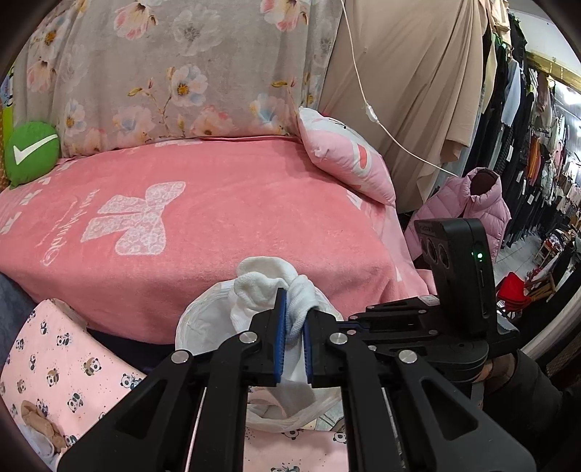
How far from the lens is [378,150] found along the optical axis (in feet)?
3.276

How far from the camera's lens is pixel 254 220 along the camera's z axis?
1.471 feet

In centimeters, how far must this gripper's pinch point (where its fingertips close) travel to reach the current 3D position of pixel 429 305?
11.5

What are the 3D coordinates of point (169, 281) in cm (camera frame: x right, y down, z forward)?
(-20.5, 7.0, 31.7)

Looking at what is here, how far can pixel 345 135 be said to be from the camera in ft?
2.057

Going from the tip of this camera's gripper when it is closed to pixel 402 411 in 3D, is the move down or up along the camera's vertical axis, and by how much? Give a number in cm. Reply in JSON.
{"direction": "down", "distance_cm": 2.1}

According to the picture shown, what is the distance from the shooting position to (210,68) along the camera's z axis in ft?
1.934

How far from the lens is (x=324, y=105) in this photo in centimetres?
78.3

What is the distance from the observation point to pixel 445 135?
2.302ft

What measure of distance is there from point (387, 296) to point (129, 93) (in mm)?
1080

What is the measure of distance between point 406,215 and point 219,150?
943mm

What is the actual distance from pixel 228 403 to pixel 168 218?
437 mm

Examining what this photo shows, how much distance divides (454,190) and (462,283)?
2.480 feet

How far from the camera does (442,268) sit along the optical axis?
123 mm

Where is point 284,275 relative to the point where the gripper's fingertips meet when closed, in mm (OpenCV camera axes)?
(-7, -11, 11)

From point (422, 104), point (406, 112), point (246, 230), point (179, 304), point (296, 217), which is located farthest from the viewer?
point (406, 112)

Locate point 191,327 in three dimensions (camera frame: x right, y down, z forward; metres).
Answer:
(-0.151, 0.130, 0.281)

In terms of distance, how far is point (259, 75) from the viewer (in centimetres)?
66.4

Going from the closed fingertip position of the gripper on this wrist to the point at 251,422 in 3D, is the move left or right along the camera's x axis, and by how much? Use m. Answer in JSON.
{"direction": "left", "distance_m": 0.049}

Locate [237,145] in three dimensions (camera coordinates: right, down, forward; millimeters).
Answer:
(-217, -346, 767)

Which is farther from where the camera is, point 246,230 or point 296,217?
point 296,217

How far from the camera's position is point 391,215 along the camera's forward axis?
2.700ft

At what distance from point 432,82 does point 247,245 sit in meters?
0.991

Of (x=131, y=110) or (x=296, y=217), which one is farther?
(x=131, y=110)

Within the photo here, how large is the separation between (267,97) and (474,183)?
0.827m

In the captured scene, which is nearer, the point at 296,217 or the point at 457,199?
the point at 296,217

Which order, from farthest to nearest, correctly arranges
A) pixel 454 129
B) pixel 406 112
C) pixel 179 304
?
pixel 406 112 → pixel 454 129 → pixel 179 304
